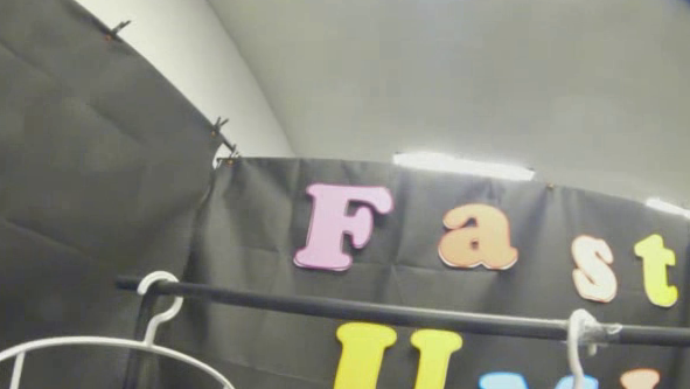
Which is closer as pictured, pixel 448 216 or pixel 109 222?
pixel 109 222

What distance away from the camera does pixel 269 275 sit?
1088 millimetres

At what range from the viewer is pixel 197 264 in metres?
1.11

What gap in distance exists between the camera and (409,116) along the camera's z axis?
102.87 inches

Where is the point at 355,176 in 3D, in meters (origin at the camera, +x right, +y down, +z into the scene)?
(0.039, -0.070, 1.307)

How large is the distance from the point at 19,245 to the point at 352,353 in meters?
0.88

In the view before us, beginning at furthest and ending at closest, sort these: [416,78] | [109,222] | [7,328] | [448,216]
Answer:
[416,78]
[448,216]
[109,222]
[7,328]

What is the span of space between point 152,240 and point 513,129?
2423mm

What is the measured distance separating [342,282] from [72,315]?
75.1cm

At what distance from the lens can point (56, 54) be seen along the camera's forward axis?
72.2 centimetres

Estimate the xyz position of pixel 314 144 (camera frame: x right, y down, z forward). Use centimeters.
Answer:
(-23.0, -46.9, 303.6)

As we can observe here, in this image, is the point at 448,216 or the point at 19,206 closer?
the point at 19,206

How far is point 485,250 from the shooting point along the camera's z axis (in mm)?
1079

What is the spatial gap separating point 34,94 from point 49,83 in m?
0.06

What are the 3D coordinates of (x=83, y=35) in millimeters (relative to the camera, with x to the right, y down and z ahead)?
(-692, -601, 816)

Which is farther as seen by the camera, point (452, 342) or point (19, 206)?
point (452, 342)

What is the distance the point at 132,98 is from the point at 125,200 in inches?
15.12

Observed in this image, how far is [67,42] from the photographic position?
756 mm

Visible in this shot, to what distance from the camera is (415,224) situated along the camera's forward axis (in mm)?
1174

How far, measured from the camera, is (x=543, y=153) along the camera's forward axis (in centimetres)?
255.7

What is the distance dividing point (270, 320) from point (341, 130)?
2113mm

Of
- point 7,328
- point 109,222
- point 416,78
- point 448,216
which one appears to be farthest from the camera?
point 416,78

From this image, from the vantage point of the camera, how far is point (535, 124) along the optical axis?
2.36 meters
